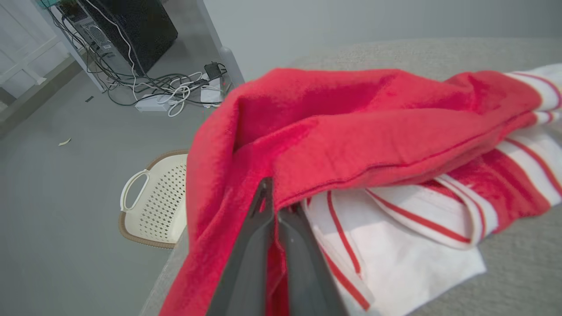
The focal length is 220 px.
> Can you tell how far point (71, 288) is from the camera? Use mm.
Approximately 560 millimeters.
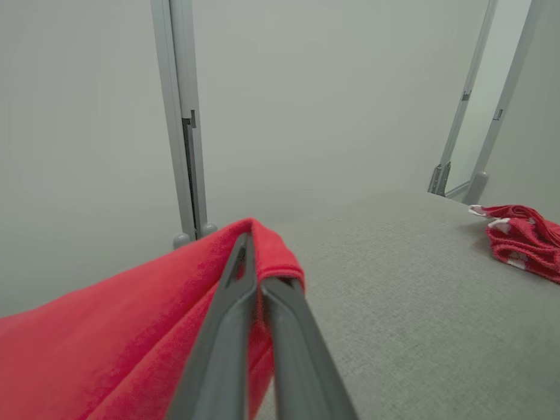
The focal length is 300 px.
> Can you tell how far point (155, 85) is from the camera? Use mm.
Approximately 508 millimeters.
